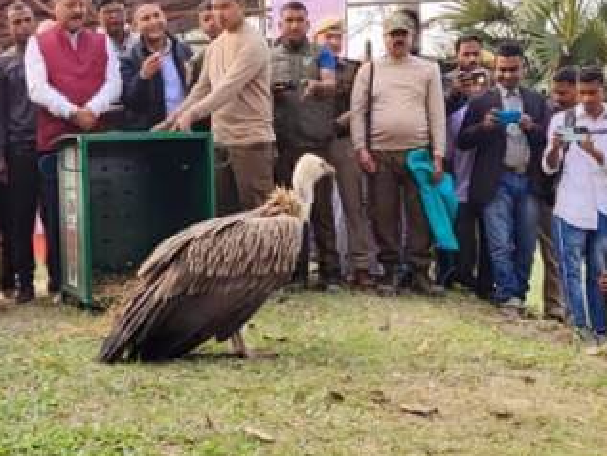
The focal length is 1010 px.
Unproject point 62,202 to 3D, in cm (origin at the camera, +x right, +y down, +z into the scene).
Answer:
(-163, -17, 670)

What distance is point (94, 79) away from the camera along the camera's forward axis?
271 inches

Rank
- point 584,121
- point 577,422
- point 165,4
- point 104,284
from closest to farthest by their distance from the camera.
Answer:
1. point 577,422
2. point 104,284
3. point 584,121
4. point 165,4

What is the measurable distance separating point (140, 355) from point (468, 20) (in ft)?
21.7

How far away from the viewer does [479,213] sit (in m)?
8.07

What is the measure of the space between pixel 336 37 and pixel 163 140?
2.21m

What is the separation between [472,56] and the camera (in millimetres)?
8368

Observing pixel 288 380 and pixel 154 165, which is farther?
pixel 154 165

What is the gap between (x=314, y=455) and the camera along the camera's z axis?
11.1 feet

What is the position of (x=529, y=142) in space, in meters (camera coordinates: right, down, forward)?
(1.71, -0.65, 8.00)

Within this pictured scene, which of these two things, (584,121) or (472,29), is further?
(472,29)

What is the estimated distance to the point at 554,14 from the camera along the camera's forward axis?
10.1m

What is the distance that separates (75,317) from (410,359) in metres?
2.14

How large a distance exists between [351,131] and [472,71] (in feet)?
3.98

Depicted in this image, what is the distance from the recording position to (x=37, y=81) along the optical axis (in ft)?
21.8

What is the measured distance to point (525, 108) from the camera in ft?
26.3

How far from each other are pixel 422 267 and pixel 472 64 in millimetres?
1743

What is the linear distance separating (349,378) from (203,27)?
3940 millimetres

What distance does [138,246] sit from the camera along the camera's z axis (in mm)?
6913

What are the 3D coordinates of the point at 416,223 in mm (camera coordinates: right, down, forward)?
(838, -38, 7794)

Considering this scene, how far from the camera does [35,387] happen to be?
162 inches

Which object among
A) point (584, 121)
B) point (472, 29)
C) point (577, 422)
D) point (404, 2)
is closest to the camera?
point (577, 422)
